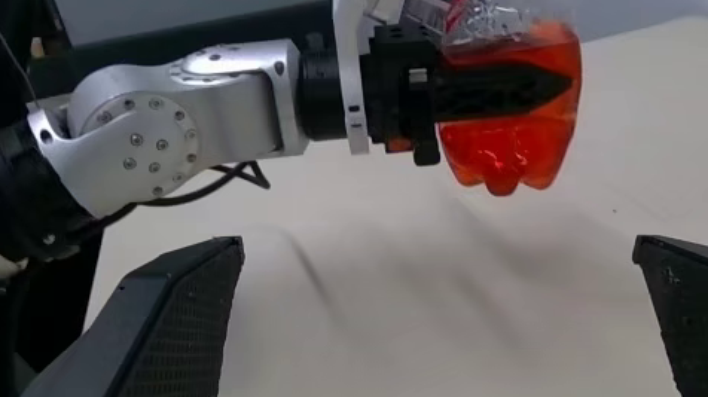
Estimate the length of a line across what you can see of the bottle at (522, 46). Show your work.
Actual size ≈ 6.2 cm
Edges: (443, 44), (579, 48)
Size in the image = √((579 - 443)² + (48 - 44)²) = 136 px
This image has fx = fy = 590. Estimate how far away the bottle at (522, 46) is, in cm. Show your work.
Distance = focal length · actual size / size in the image = 590 · 6.2 / 136 = 26.9 cm
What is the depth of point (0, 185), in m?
0.251
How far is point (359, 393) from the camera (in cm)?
28.4
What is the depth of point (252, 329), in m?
0.332
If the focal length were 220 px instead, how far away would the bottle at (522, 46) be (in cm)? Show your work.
Distance = focal length · actual size / size in the image = 220 · 6.2 / 136 = 10.0 cm
